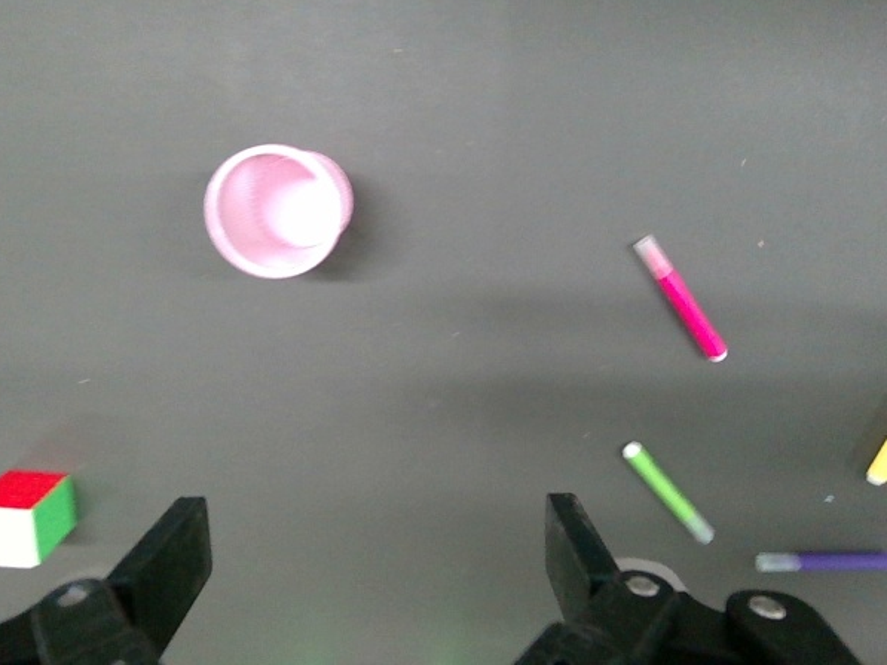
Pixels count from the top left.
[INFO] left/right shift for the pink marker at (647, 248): right by 20.6 centimetres
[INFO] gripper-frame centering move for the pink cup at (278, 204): left by 10.5 centimetres and up by 12.7 centimetres
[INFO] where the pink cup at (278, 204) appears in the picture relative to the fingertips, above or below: above
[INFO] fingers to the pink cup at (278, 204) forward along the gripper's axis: 32.8 centimetres
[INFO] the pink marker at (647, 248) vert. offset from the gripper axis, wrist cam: up by 9.0 centimetres
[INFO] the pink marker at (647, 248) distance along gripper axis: 33.4 centimetres
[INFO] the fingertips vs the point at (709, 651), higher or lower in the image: higher
